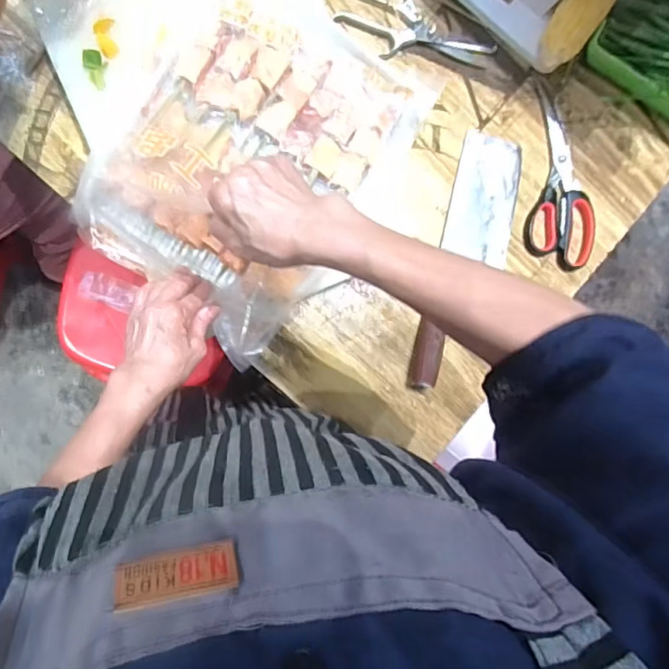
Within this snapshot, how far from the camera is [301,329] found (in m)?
0.578

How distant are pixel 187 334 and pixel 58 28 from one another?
34.6cm

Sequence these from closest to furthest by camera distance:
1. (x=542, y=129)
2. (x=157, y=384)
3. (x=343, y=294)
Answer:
(x=157, y=384) < (x=343, y=294) < (x=542, y=129)

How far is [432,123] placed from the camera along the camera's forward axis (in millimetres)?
615

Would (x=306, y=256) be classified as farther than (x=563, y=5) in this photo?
No

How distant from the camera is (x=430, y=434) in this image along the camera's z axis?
2.028ft

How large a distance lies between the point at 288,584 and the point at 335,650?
30mm

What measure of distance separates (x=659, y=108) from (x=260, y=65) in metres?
0.466

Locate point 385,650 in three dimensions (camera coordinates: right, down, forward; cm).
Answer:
(1.7, 11.2, 17.3)

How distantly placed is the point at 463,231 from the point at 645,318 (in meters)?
1.061

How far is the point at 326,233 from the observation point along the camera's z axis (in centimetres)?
33.8

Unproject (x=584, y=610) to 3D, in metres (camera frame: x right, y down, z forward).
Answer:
(0.085, 0.097, 0.182)

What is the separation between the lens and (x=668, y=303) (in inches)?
57.86

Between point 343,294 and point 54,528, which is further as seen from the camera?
point 343,294

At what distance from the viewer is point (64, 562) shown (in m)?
0.209

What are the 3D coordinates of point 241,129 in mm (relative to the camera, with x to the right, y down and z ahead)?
(-100, -210, 507)

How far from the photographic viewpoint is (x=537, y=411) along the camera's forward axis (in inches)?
12.45

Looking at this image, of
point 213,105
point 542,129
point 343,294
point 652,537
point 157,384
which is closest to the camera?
point 652,537

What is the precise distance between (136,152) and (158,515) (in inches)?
14.43

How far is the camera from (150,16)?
50.4 cm

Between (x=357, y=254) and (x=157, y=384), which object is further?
(x=157, y=384)

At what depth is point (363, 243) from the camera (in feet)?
1.111

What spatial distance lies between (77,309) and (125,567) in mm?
600
